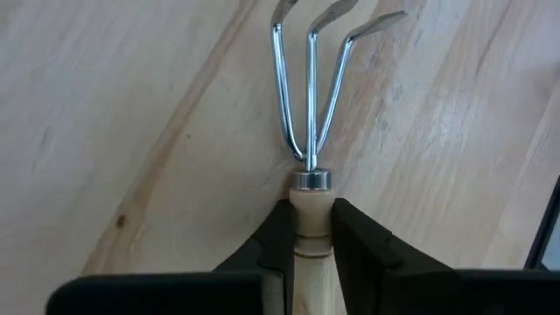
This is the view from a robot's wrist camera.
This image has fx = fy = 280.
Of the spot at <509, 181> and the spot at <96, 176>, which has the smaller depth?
The spot at <96, 176>.
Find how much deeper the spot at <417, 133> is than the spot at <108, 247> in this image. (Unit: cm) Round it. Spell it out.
Four centimetres.
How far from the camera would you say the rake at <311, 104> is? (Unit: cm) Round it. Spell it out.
Nine centimetres.
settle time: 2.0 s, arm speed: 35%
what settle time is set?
The settle time is set to 2.0 s.
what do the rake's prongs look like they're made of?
shiny metal
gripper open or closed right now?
closed on the handle
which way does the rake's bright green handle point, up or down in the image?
It points down, but the handle is a pale wood colour, not bright green.
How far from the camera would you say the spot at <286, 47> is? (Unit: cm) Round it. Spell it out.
Nine centimetres.
